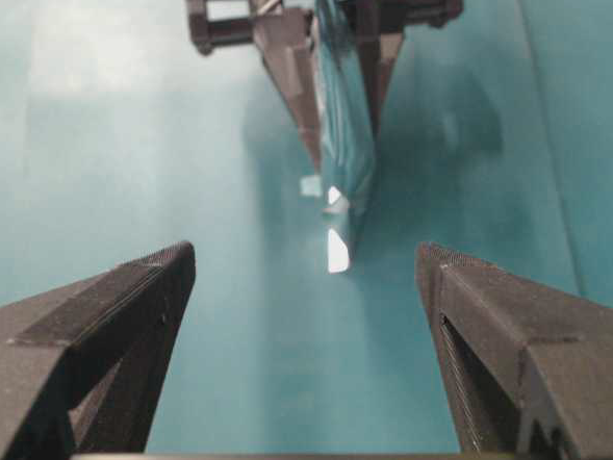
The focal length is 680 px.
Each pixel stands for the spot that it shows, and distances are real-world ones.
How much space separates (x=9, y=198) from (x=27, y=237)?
3.0 centimetres

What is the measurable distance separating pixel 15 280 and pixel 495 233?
0.956 ft

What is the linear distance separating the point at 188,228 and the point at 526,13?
269 mm

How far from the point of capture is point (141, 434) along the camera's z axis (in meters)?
0.125

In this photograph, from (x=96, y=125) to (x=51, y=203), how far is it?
0.193 ft

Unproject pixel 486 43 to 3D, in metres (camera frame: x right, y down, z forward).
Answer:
(0.121, -0.125, 0.453)

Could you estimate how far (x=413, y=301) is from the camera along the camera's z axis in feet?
1.303

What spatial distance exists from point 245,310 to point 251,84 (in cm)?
15.2

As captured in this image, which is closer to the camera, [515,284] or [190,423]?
[515,284]

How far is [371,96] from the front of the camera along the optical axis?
369mm

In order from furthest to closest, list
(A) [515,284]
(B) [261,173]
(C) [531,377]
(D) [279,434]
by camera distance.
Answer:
(B) [261,173] → (D) [279,434] → (A) [515,284] → (C) [531,377]

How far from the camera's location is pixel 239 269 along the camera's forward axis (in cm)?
40.7

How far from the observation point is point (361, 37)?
36.1 centimetres

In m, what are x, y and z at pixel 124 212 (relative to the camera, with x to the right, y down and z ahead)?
(-0.113, -0.011, 0.420)

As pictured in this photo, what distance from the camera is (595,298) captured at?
39.5 cm

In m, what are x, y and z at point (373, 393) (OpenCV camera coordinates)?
(0.038, 0.092, 0.381)

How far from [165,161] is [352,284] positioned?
0.142 meters

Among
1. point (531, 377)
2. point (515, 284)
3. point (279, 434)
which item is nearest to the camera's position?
point (531, 377)

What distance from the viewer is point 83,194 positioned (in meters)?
0.425

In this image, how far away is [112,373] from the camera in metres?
0.125

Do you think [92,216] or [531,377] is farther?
[92,216]

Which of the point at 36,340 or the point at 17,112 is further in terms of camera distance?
the point at 17,112

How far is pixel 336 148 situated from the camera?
0.268 metres
